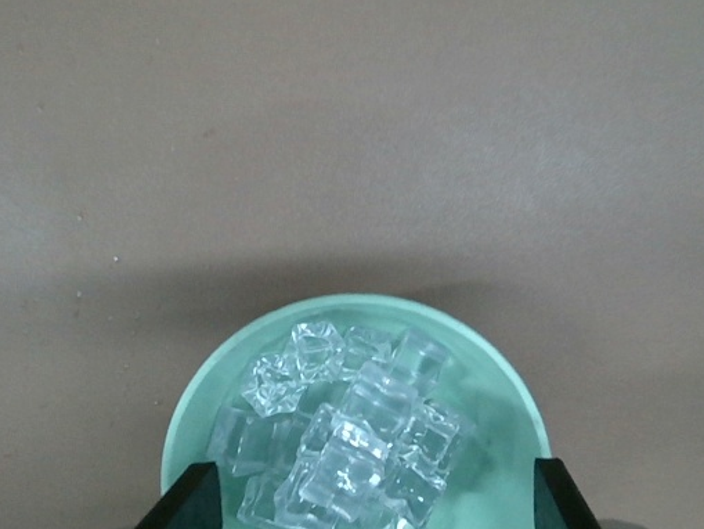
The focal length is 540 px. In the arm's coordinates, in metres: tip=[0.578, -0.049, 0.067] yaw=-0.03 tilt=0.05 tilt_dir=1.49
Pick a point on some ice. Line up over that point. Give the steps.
Ice: at (349, 461)
Where the gripper would land: (383, 420)
Error right in the image ≈ -0.014 m
Error up in the image ≈ -0.016 m
Image right, in the arm's axes = (cos(yaw), sin(yaw)) = (cos(-0.03), sin(-0.03)) = (1.000, -0.030)
Image up, in the arm's axes = (-sin(yaw), cos(yaw)) = (0.030, 1.000)
Move = error right · image right + error up · image up = -0.014 · (1.000, -0.030) + (-0.016) · (0.030, 1.000) = (-0.014, -0.016) m
New position = tip + move = (0.578, -0.049) + (-0.014, -0.016) = (0.564, -0.065) m
Length of the move = √((-0.014)² + (-0.016)²) = 0.021 m
Lined up already (within 0.02 m)? 0.021 ≥ 0.02, so no
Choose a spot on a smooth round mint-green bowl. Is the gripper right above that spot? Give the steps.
Smooth round mint-green bowl: at (499, 400)
Where the gripper would land: (383, 420)
Error right in the image ≈ 0.044 m
Error up in the image ≈ 0.011 m
Image right, in the arm's axes = (cos(yaw), sin(yaw)) = (cos(-0.03), sin(-0.03)) = (1.000, -0.030)
Image up, in the arm's axes = (-sin(yaw), cos(yaw)) = (0.030, 1.000)
Move = error right · image right + error up · image up = 0.044 · (1.000, -0.030) + 0.011 · (0.030, 1.000) = (0.044, 0.010) m
New position = tip + move = (0.578, -0.049) + (0.044, 0.010) = (0.622, -0.039) m
Length of the move = √(0.044² + 0.010²) = 0.045 m
Lined up (within 0.02 m)? 0.045 ≥ 0.02, so no
